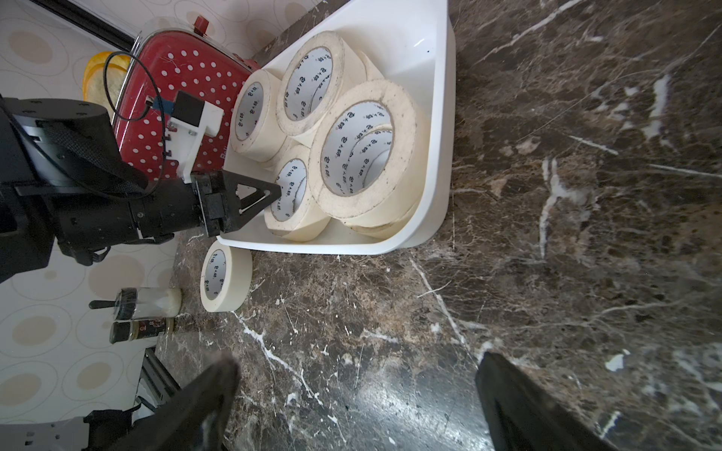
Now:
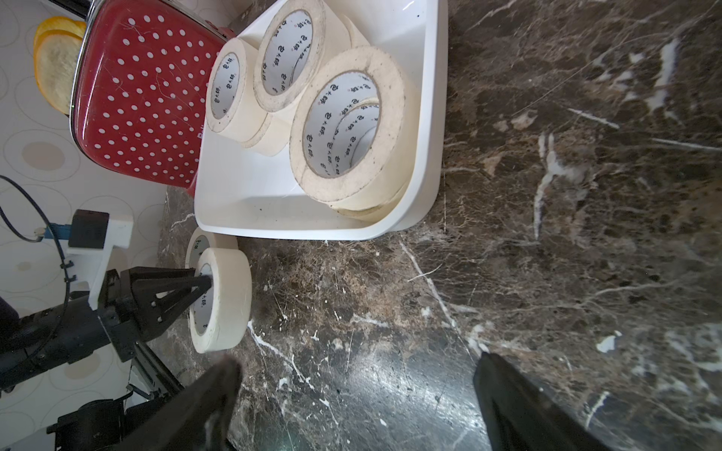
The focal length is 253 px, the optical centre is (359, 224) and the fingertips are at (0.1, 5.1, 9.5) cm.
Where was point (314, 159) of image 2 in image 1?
[330, 178]
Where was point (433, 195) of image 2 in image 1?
[442, 214]
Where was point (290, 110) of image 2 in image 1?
[309, 134]
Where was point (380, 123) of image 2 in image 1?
[393, 147]
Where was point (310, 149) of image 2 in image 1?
[327, 170]
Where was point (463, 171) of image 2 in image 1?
[471, 192]
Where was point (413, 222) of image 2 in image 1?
[423, 239]
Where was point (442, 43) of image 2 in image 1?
[450, 76]
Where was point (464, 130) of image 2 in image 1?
[472, 155]
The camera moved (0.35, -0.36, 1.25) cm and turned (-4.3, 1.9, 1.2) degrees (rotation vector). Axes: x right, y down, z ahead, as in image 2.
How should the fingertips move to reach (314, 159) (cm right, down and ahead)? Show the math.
Match in image 1: (330, 178)
Lens distortion: small
Corrected for the turn = (330, 178) rotated by (4.3, -1.9, -1.2) degrees = (320, 159)
Disparity in x = 320 - 314 = 6 px, too small to triangulate
Depth by eye ~ 22.7 cm
Right of the camera ~ -4.1 cm
Down from the camera ~ -5.4 cm
From the fingertips = (right, down, depth) - fingertips = (-4.1, -5.4, 22.7) - (0.1, 5.1, 9.5) = (-4.2, -10.5, 13.2) cm
Would closing now pinch that exact spot? no
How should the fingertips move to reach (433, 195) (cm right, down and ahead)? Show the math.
Match in image 1: (442, 214)
Lens distortion: small
Corrected for the turn = (442, 214) rotated by (4.3, -1.9, -1.2) degrees = (433, 193)
Disparity in y = 193 - 195 = -2 px, too small to triangulate
Depth by eye ~ 19.8 cm
Right of the camera ~ 5.8 cm
Down from the camera ~ -2.0 cm
From the fingertips = (right, down, depth) - fingertips = (5.8, -2.0, 19.8) - (0.1, 5.1, 9.5) = (5.7, -7.1, 10.3) cm
Would closing now pinch that exact spot? no
